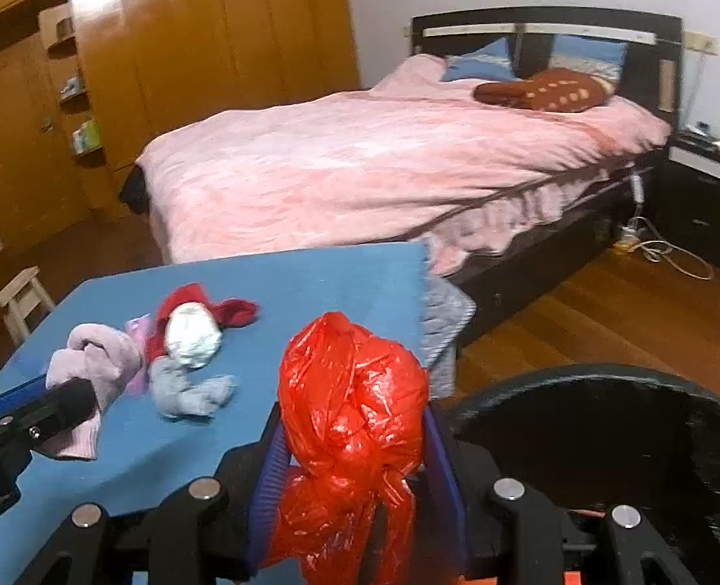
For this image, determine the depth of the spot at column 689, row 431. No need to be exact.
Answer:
23 cm
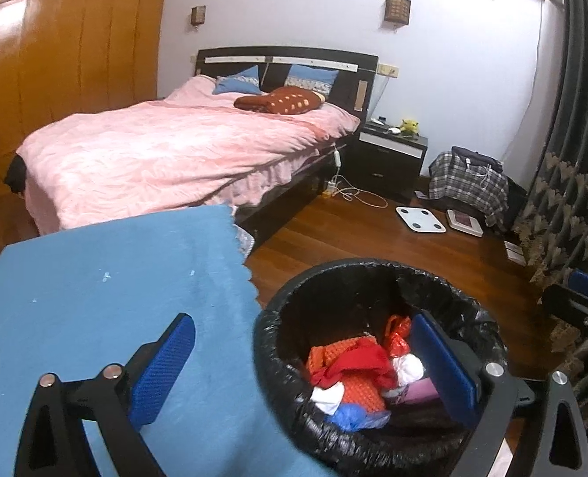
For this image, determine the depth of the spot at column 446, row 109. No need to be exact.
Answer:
165 cm
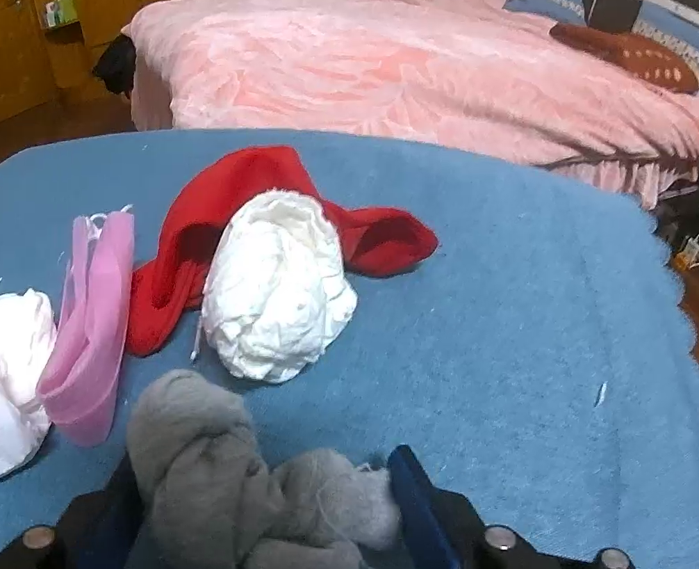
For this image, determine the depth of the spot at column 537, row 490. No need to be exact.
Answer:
12 cm
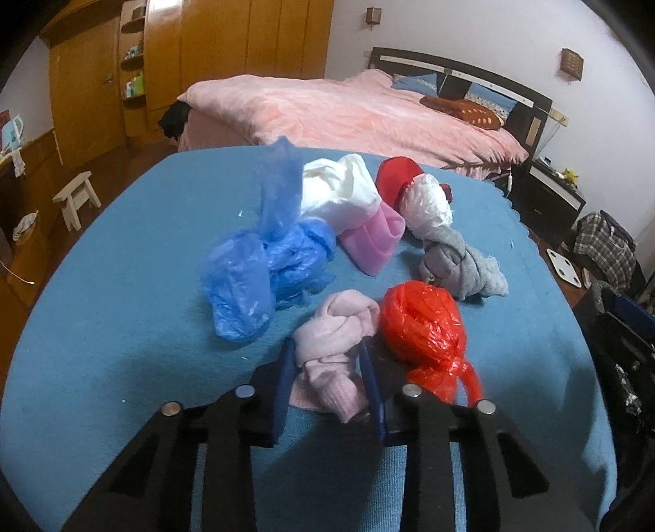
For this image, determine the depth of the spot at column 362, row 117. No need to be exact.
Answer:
53 cm
